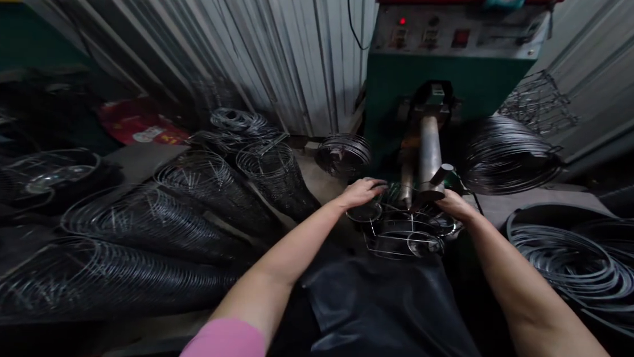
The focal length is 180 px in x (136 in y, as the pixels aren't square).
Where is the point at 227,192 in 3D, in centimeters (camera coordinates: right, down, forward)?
(-33.0, 7.3, 77.2)

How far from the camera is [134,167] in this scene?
120.0 cm

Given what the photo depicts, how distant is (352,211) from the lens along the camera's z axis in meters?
0.942

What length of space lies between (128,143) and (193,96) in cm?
52.1

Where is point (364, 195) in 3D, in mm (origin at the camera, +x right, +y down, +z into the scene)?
(98, 48, 356)

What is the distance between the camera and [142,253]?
23.53 inches

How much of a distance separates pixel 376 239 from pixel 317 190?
667 mm

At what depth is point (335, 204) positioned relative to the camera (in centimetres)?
35.1

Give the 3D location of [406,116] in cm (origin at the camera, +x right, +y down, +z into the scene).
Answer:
(23.4, -21.6, 44.5)

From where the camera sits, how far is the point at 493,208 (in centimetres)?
51.9

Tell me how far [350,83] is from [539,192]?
113.3 cm

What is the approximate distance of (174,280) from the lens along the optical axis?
639 millimetres

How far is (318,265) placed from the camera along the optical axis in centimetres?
45.4

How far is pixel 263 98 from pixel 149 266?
49.14 inches

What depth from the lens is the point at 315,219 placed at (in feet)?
1.074

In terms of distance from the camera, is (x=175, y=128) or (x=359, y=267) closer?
(x=359, y=267)

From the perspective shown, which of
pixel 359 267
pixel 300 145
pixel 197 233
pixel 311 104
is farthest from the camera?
pixel 300 145

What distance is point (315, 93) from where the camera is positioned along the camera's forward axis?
1.139 m

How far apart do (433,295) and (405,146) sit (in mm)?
534

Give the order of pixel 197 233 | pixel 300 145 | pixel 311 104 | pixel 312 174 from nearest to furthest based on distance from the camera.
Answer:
pixel 197 233
pixel 311 104
pixel 312 174
pixel 300 145

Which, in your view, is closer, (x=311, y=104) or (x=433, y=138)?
(x=433, y=138)

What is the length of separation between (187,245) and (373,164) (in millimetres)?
753

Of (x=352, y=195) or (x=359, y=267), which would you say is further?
(x=359, y=267)
